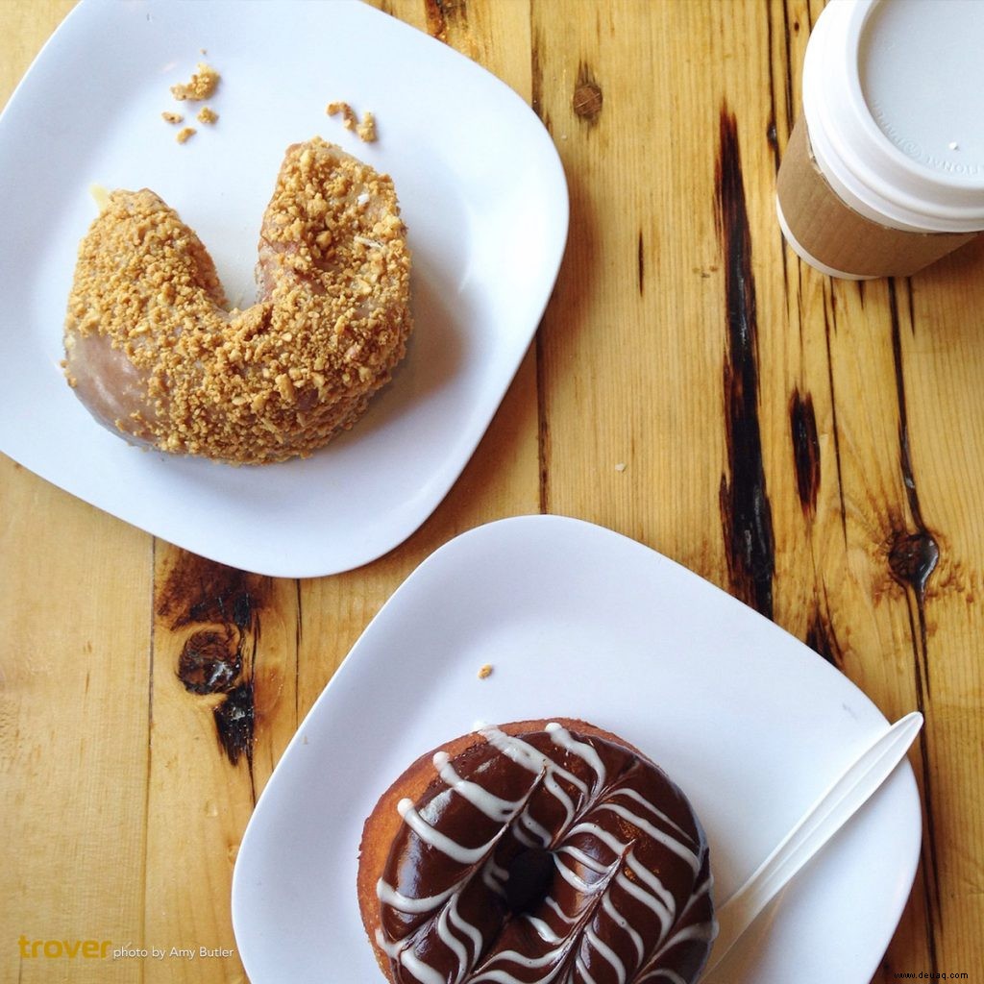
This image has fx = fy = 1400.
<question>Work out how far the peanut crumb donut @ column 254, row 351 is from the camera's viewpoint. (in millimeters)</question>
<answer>Roughly 370mm.</answer>
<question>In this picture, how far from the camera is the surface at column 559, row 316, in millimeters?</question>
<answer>Roughly 405mm.</answer>
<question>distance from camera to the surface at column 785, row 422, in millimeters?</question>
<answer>Roughly 402mm.</answer>
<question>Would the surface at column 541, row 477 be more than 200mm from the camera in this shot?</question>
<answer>Yes.</answer>
